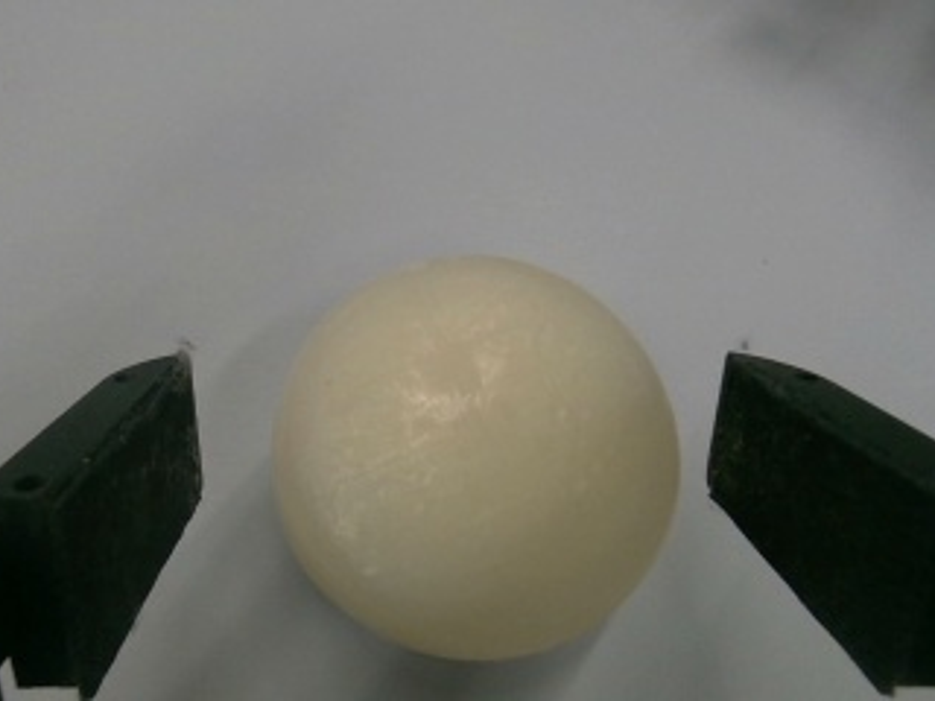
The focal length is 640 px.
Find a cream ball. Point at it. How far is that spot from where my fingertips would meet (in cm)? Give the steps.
Where the fingertips would meet: at (443, 392), depth ≈ 11.4 cm
Cream ball: at (477, 430), depth ≈ 10.0 cm
Forward = object depth - fingertip depth = 10.0 - 11.4 = -1.4 cm
Right of the fingertips ≈ 0.4 cm
Down from the fingertips ≈ 0.5 cm
Straight-line distance = √(forward² + right² + down²) = √((-1.4)² + 0.4² + 0.5²) = 1.5 cm
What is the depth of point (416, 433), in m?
0.100
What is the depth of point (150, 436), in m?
0.081
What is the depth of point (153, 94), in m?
0.173
